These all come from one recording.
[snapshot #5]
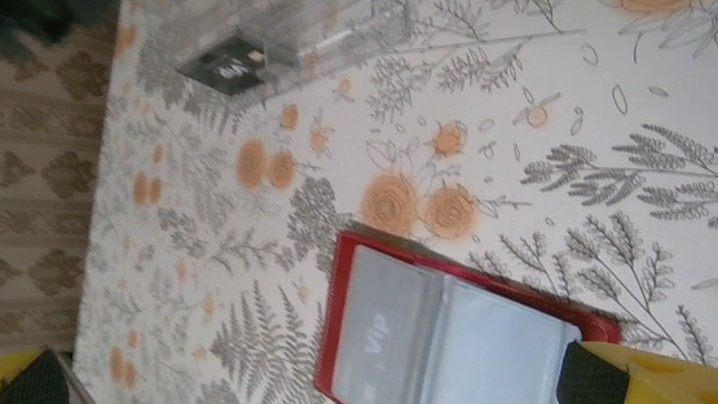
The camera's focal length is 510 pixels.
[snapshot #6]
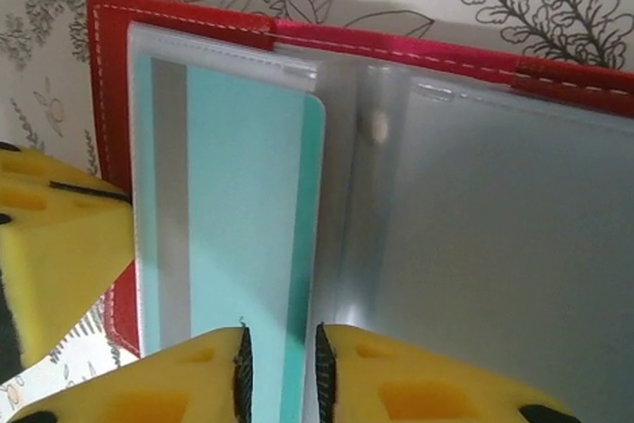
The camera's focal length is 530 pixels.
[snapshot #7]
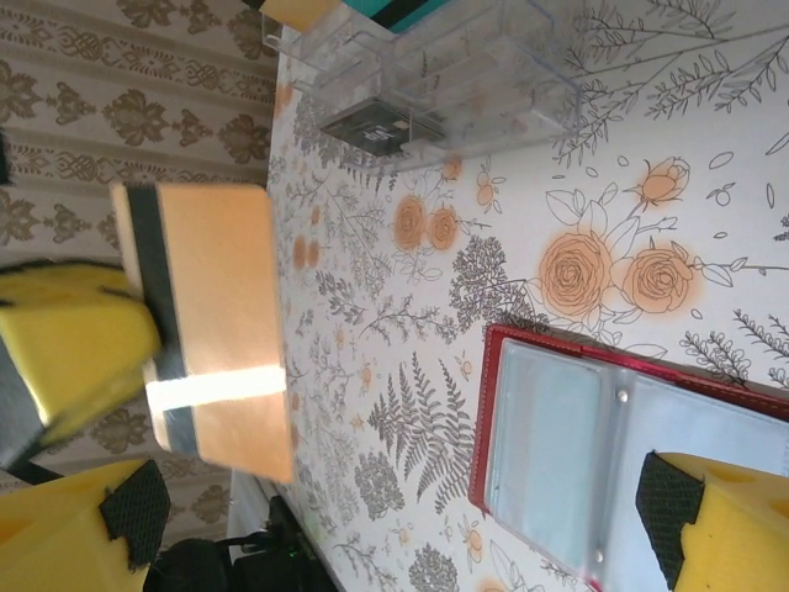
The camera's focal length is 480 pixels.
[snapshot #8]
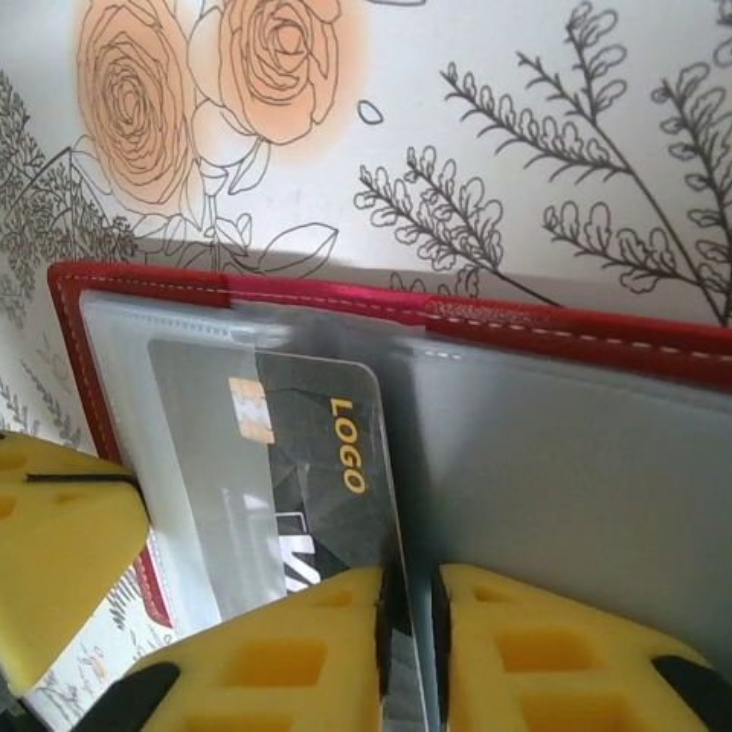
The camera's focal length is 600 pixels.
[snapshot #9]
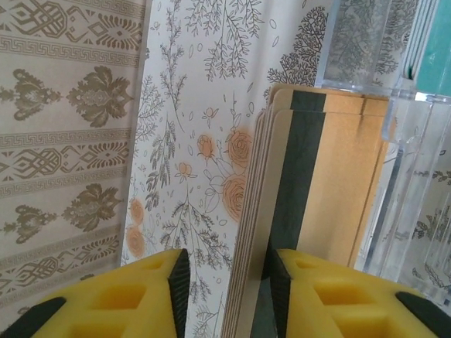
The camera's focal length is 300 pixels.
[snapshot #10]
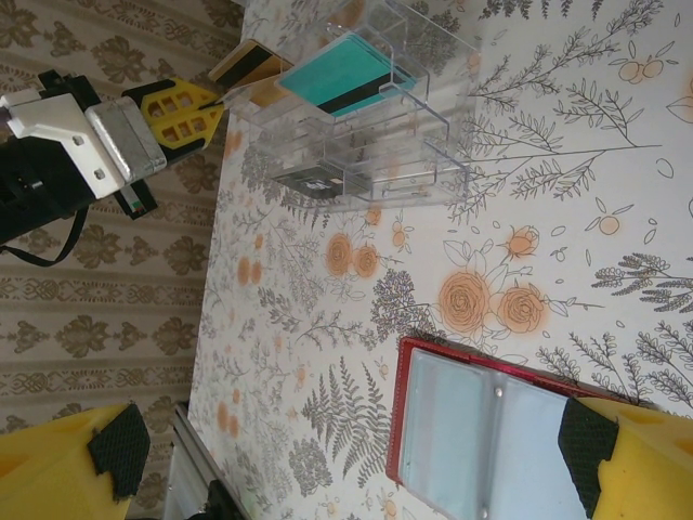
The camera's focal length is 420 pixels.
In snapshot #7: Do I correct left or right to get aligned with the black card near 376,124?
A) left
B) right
A
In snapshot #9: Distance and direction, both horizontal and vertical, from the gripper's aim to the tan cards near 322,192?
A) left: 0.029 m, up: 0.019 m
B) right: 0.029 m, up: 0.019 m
B
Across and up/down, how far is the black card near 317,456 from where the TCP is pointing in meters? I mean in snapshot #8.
Left: 0.015 m, up: 0.019 m
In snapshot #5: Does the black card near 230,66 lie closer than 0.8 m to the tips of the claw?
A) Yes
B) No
A
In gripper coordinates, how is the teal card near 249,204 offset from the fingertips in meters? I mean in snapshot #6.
Left: 0.007 m, up: 0.018 m, forward: 0.019 m
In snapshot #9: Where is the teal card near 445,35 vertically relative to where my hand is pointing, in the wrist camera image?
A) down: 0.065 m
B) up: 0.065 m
B
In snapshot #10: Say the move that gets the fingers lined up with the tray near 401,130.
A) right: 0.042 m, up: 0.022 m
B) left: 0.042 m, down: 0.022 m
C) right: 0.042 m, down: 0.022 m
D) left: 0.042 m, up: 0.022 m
A
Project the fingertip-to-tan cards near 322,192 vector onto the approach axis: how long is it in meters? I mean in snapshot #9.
0.011 m
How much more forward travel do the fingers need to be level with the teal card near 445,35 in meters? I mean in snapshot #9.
0.012 m
